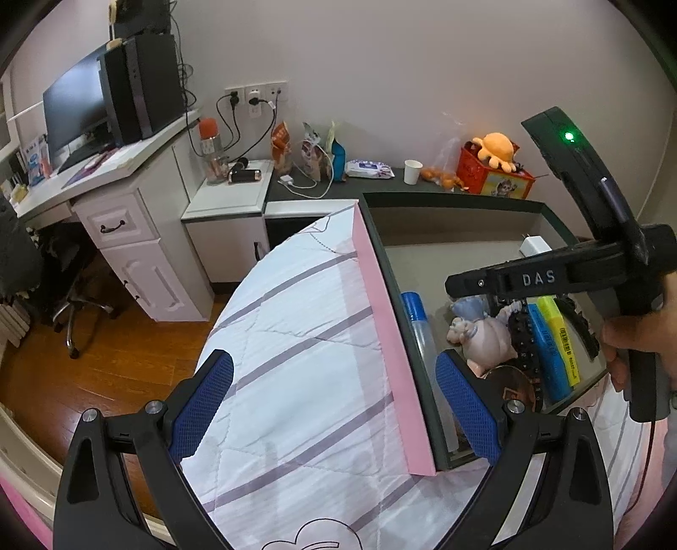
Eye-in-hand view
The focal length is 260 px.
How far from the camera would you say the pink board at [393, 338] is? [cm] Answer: About 16.8 cm from the camera.
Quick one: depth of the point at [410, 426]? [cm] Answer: Roughly 13.8 cm.
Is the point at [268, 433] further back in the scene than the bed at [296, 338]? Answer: nope
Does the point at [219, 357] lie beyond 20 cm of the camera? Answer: nope
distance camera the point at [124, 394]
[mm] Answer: 746 mm or so.
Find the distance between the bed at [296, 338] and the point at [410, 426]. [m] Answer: It's about 0.108 m.
